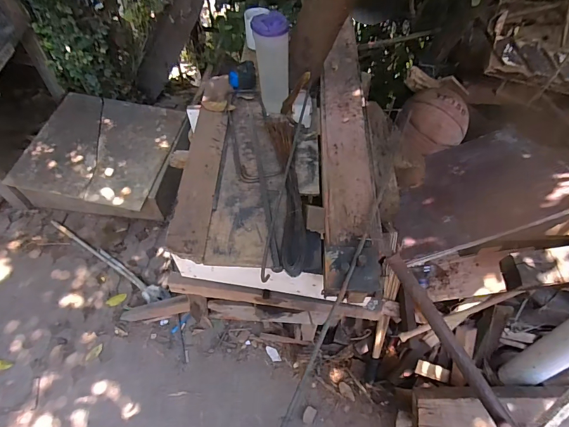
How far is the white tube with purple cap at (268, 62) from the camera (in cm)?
87.0
